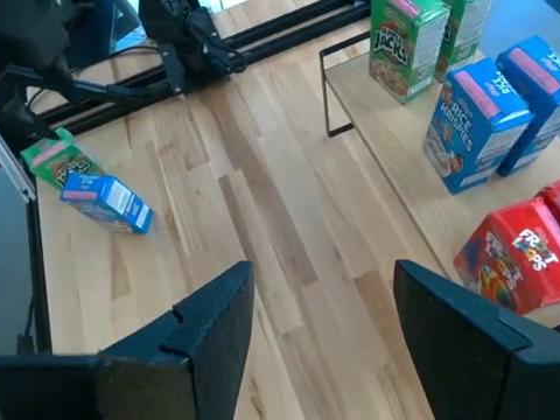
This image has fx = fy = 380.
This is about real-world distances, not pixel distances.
Kindly provide the distance between pixel <25, 345> and pixel <519, 214>. Tell me briefly. roughly 63.0 centimetres
Kindly provide the distance between pixel <476, 240> and pixel <103, 154>. Tell me briefly. roughly 65.2 centimetres
Kindly provide the distance between pixel <386, 265> and pixel <77, 219>. Tell me briefly. roughly 52.1 centimetres
Find the depth of pixel <386, 265>. Tell me briefly. Maybe 54.0 centimetres.
how far away is pixel <103, 154> from the camera in this shot
Answer in a sentence. Pixel <103, 154> sits about 71.7 centimetres away.
Work out how far pixel <25, 345> is from the camera's viewpoint. Tell me briefly. About 54.3 centimetres.
Looking at this photo, what's the depth of pixel <476, 240>? Answer in a sentence. I'd say 31.4 centimetres.
